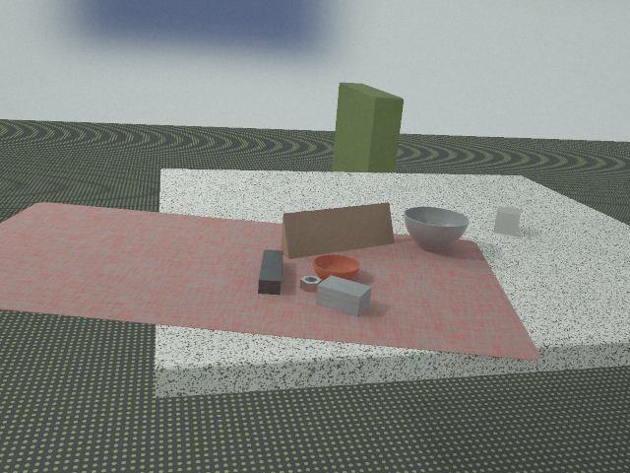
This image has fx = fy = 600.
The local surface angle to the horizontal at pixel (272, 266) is 0°.
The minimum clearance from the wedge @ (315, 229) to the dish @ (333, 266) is 0.039 metres.
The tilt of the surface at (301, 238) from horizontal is 68°.
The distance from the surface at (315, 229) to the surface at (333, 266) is 0.063 metres.
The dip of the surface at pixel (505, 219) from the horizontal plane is 89°.
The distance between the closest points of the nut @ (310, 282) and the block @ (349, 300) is 0.012 metres.
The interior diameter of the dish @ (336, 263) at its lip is 0.049 metres.
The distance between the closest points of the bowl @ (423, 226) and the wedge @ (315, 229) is 0.018 metres.
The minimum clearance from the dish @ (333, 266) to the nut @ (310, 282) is 0.009 metres.
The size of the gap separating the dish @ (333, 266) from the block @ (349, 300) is 0.022 metres.
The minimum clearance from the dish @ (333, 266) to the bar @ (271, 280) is 0.033 metres.
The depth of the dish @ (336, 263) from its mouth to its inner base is 0.012 metres.
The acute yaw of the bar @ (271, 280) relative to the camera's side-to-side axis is 89°.
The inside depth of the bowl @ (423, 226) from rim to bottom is 0.040 metres.
